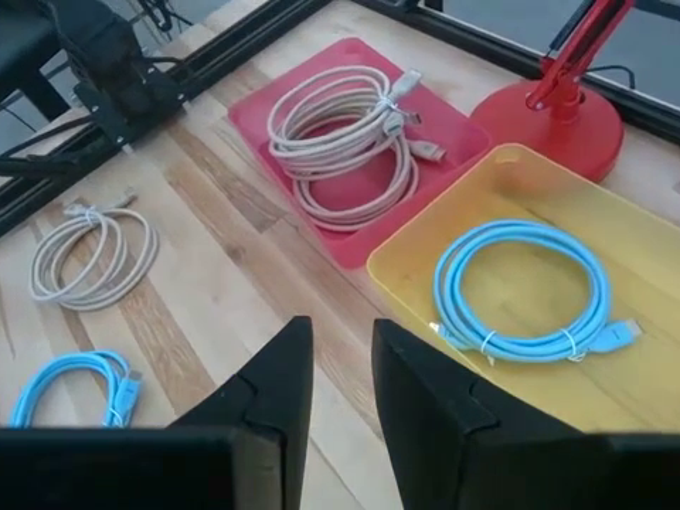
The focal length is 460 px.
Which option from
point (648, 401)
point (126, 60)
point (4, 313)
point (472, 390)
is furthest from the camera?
point (126, 60)

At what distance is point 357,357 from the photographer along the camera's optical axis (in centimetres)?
42.4

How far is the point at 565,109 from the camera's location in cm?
46.8

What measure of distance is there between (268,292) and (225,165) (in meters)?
0.208

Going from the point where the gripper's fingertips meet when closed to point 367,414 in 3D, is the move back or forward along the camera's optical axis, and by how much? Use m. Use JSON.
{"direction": "forward", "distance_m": 0.286}

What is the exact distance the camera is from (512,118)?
1.640 feet

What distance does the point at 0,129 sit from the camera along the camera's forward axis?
2.501 ft

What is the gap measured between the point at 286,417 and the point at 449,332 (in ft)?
1.193

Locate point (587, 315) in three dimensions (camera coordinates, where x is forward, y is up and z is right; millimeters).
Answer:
(383, -48, 196)

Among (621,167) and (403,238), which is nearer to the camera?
(403,238)

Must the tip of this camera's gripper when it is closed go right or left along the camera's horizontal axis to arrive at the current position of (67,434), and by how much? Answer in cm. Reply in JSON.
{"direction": "left", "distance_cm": 2.1}

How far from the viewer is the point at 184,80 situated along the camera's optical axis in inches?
27.17

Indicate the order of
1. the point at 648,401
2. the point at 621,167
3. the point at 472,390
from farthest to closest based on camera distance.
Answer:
the point at 621,167 → the point at 648,401 → the point at 472,390

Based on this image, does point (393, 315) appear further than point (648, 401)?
Yes

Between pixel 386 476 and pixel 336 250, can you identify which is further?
pixel 336 250

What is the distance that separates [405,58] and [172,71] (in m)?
0.356

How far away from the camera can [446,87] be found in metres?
0.584

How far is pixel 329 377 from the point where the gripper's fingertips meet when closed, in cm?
32.2

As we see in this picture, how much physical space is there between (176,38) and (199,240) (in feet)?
1.453

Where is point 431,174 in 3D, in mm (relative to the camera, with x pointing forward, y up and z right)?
(512, 87, 98)

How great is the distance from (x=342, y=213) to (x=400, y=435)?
1.335ft

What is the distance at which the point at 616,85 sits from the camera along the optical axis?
1.674 ft

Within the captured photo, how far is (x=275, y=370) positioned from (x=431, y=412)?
0.083 feet

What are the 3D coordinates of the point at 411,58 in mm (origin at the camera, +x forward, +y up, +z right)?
(627, 263, 95)

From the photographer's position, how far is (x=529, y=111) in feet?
1.640

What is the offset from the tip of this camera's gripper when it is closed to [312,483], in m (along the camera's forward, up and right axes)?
(0.264, -0.168, -0.024)

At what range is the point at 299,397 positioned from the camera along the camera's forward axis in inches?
2.81
